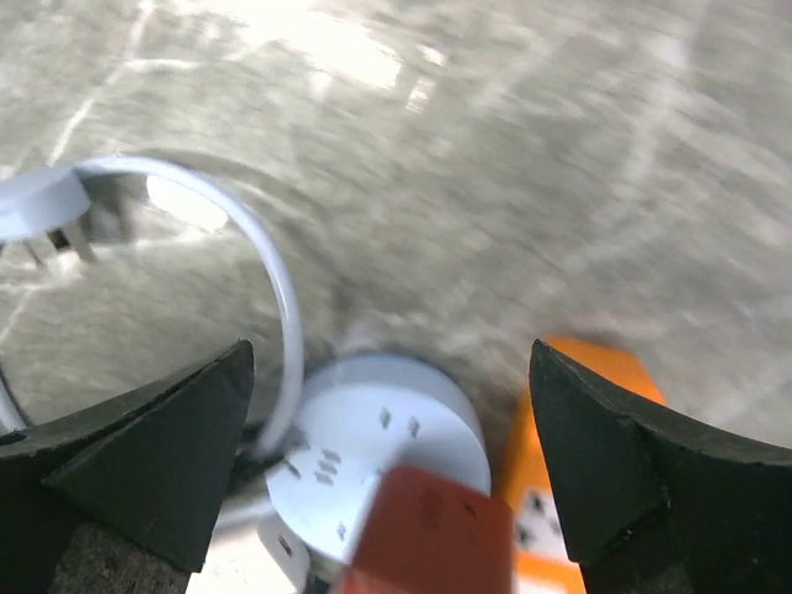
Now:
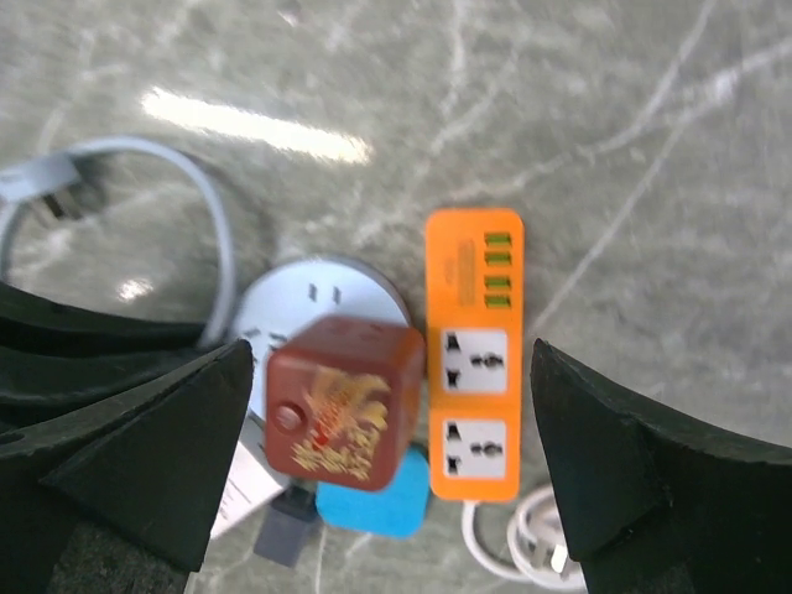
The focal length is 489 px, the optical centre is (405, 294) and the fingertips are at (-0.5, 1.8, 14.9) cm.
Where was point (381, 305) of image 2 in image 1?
[462, 442]
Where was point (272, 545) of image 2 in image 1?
out of view
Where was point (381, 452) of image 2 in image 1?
out of view
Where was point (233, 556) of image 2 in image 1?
out of view
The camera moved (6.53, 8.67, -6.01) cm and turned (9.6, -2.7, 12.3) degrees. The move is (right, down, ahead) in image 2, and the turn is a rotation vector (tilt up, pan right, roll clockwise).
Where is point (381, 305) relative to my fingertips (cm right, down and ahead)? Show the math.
Match in image 1: (462, 442)
Lens distortion: small
With the camera's turn undone = (462, 442) rotated by (-9.6, 2.7, -12.3) degrees = (532, 518)
Parallax in y = 518 - 305 = 213 px
Pixels from centre = 518 - 294 = 224 px
Depth = (focal length × move down - pixels from centre × move ahead) / parallax = (489 × 8.67 - 224 × (-6.01)) / 213 = (4239.63 - (-1346.24)) / 213 = 5585.87 / 213 = 26.2 cm
Right of the camera = (x - centre x) × depth / focal length = (381 - 405) × 26.2 / 489 = -1.3 cm
Down from the camera = (y - centre y) × depth / focal length = (305 - 294) × 26.2 / 489 = 0.6 cm
Offset = (right, down, depth) - fingertips = (-1.3, 0.6, 26.2) - (-0.5, 1.8, 14.9) = (-0.8, -1.2, 11.3) cm
Between the fingers? no
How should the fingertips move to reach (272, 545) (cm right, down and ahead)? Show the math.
Match in image 1: out of view, so can't triangulate
Depth ≈ 28.3 cm
Right of the camera ≈ -7.7 cm
Down from the camera ≈ 14.7 cm
Offset = (right, down, depth) - fingertips = (-7.7, 14.7, 28.3) - (-0.5, 1.8, 14.9) = (-7.2, 12.9, 13.4) cm
Between the fingers? no
